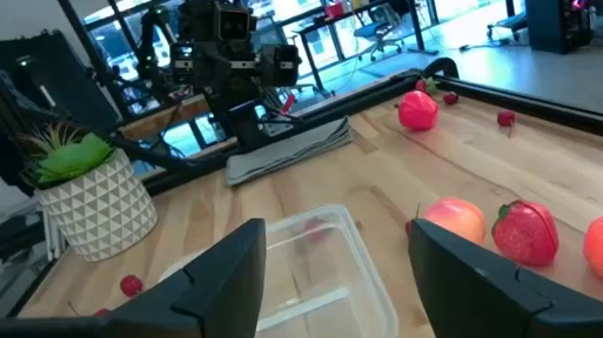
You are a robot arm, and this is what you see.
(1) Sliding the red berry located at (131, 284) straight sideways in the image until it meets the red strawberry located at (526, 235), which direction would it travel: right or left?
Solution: right
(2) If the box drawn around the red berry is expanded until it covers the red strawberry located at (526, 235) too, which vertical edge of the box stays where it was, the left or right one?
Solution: left
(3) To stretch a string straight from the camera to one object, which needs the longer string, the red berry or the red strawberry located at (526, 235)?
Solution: the red berry
